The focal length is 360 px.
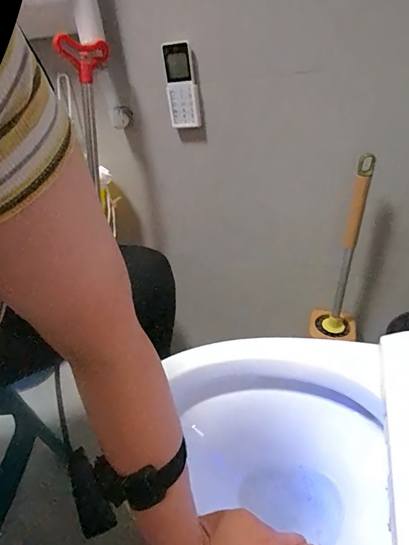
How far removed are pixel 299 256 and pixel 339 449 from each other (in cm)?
41.4

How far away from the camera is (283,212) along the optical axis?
83.0 centimetres

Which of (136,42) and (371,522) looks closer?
(371,522)

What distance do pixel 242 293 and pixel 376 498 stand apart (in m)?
0.532

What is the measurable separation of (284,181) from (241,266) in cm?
24.1

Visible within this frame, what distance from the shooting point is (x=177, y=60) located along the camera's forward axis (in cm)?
67.2

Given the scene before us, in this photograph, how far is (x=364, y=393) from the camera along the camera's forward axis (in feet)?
1.786

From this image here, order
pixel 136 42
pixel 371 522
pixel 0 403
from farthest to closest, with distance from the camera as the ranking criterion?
pixel 0 403
pixel 136 42
pixel 371 522

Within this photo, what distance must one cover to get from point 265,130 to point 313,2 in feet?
1.013

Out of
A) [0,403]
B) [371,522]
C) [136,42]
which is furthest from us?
[0,403]

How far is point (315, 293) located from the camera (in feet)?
2.875

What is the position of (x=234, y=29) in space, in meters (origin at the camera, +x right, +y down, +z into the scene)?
(0.052, -0.422, 0.633)

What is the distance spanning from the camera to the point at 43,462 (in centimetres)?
78.8

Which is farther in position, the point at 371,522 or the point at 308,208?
the point at 308,208

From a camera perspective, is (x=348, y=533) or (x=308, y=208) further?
(x=308, y=208)

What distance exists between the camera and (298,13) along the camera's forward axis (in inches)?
19.55

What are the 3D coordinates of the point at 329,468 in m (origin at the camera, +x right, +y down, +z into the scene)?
(0.204, 0.321, 0.595)

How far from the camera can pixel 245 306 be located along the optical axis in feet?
3.222

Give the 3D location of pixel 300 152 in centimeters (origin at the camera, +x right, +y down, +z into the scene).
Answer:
(19.1, -23.9, 72.7)

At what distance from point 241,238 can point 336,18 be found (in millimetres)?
524

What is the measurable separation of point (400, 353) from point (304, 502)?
27.9 cm

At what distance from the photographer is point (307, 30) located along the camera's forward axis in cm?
50.2

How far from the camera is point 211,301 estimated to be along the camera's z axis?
1.005m
